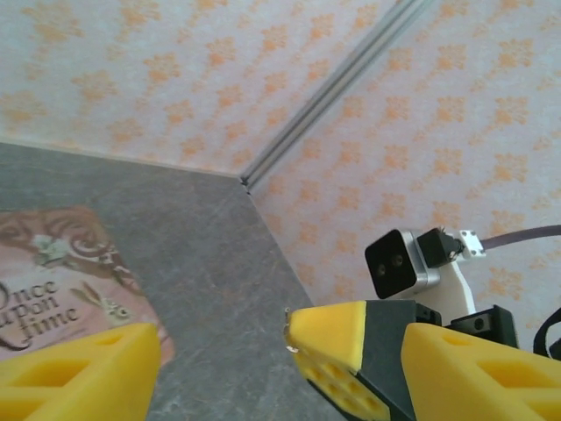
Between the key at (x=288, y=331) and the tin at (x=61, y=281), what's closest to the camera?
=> The key.
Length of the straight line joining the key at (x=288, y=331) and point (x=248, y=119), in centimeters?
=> About 58.1 centimeters.
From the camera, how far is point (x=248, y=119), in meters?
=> About 0.696 meters.
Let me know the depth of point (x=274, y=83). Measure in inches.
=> About 25.7 inches.
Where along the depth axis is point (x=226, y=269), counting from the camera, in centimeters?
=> About 56.2 centimeters.
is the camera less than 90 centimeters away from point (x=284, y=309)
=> Yes.
